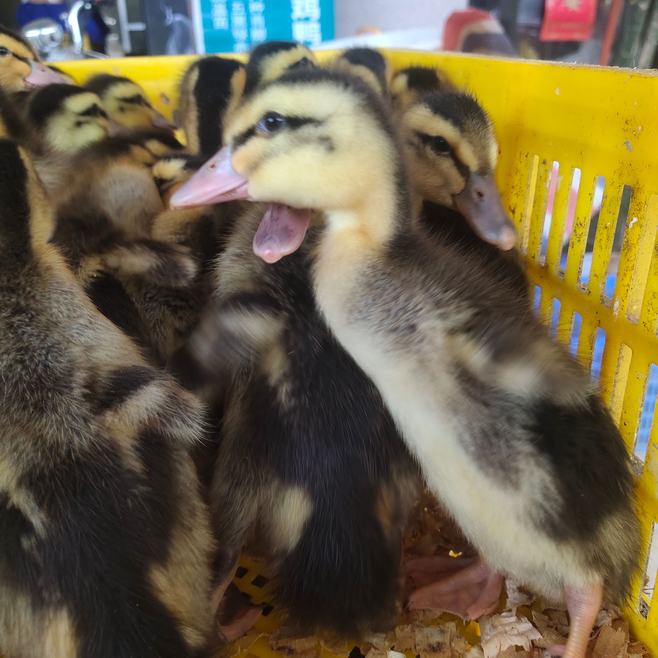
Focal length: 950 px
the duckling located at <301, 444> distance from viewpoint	0.345 m
